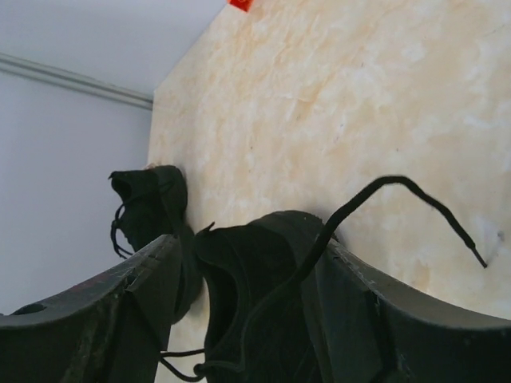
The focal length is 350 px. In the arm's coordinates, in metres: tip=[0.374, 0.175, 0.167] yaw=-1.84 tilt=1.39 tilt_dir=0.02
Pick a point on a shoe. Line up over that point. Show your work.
Shoe: pixel (151, 191)
Spot straight below the gripper: (437, 269)
Offset right in the image ≈ -0.400 m
Offset up in the image ≈ 0.168 m
Image right, in the arm's axes = (cos(yaw), sin(yaw)) = (cos(-1.84), sin(-1.84)) = (-0.266, -0.964)
Image up, in the arm's axes = (-sin(yaw), cos(yaw)) = (0.964, -0.266)
Move = offset right × image right + offset up × image up = -0.400 × (-0.266, -0.964) + 0.168 × (0.964, -0.266) = (0.268, 0.341) m
Target = tip + move = (0.374, 0.175) + (0.268, 0.341) = (0.642, 0.516) m
Distance to move = √(0.268² + 0.341²) = 0.434 m
Lined up before moving (within 0.02 m)? 0.434 ≥ 0.02, so no
